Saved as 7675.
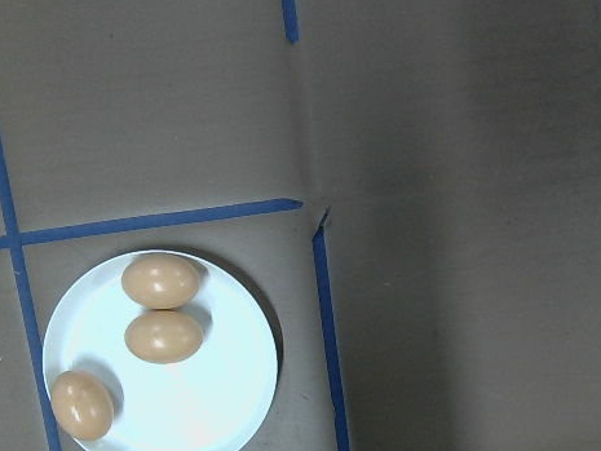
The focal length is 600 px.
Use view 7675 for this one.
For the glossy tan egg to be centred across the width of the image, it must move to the right.
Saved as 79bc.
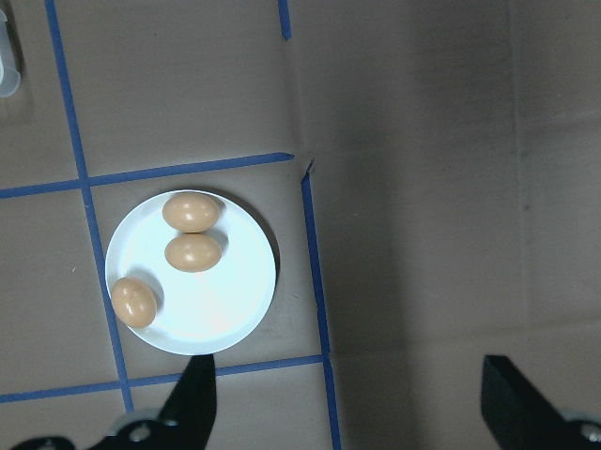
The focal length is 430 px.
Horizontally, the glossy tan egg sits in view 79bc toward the left.
